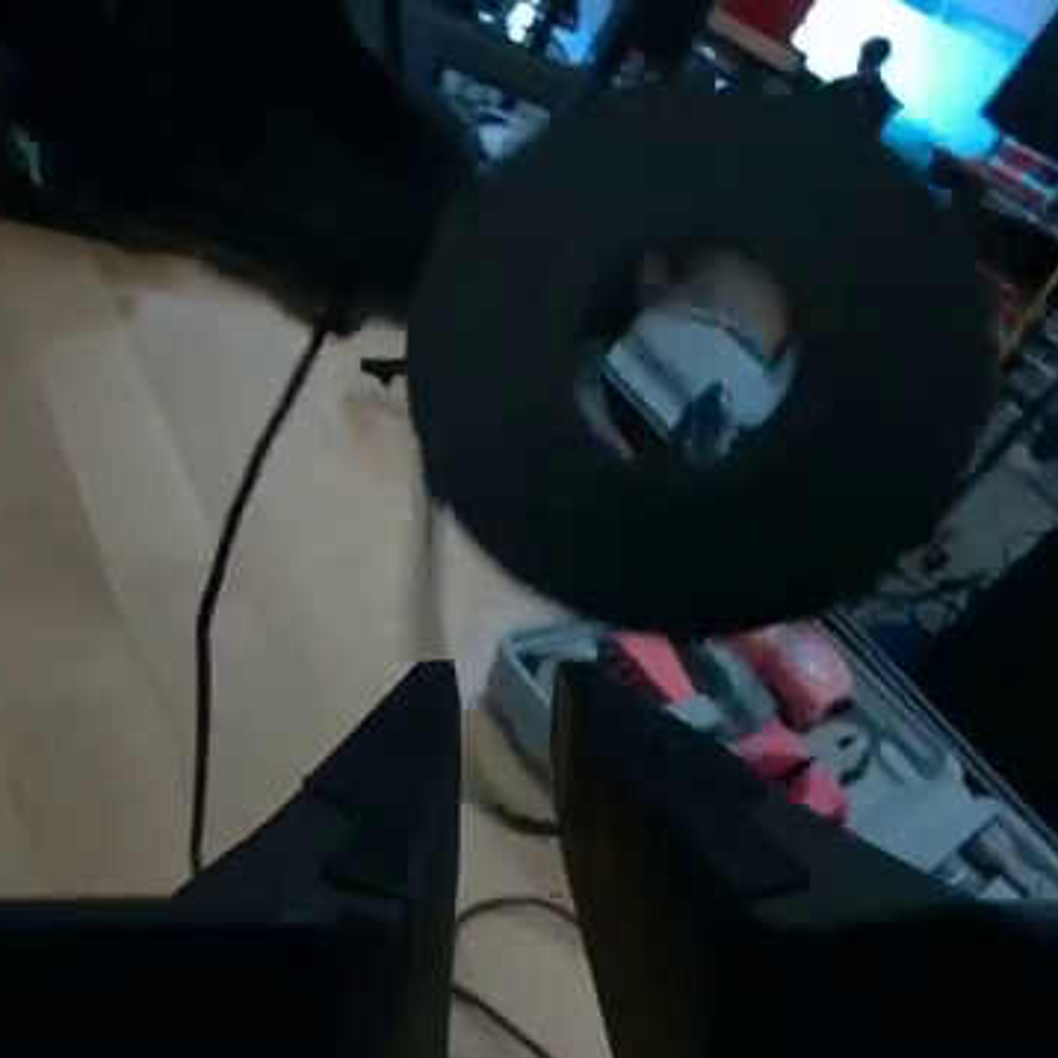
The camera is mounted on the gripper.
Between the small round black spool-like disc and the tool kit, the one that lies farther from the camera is the tool kit.
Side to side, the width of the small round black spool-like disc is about 63 mm.
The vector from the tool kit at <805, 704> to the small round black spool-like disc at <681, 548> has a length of 313 mm.
